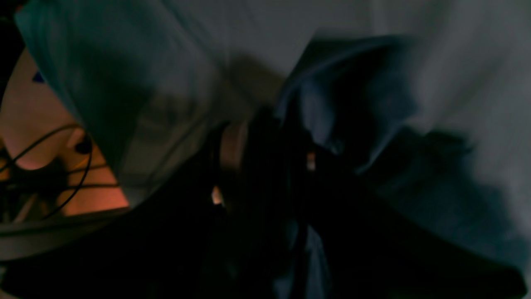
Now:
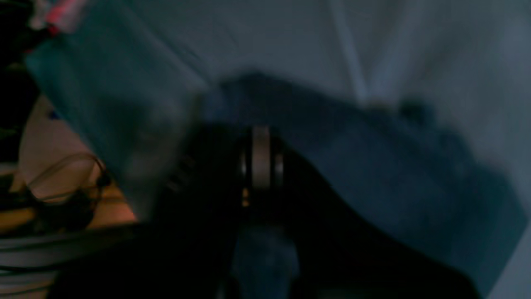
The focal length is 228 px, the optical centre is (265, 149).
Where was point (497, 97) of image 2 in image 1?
[515, 143]
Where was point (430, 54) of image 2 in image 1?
[457, 89]
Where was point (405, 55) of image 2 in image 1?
[431, 86]
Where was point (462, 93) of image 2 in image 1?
[482, 134]
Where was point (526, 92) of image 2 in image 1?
out of view
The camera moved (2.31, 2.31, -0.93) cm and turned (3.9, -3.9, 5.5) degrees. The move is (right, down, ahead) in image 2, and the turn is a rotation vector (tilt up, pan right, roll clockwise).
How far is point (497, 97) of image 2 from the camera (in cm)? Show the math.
Same point in image 1: (515, 143)
Lens distortion: too large to triangulate
Depth by eye: about 14.5 cm
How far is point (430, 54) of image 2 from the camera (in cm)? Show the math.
Same point in image 1: (457, 89)
Lens distortion: small
Corrected for the turn = (457, 89) rotated by (-3.9, 3.9, -5.5) degrees = (475, 83)
Parallax in x = 475 - 430 = 45 px
Pixels from centre = 475 - 265 = 210 px
Depth = (focal length * move right - pixels from centre * move ahead) / parallax = (228 * 2.31 - 210 * (-0.93)) / 45 = (526.68 - (-195.3)) / 45 = 721.98 / 45 = 16.0 cm
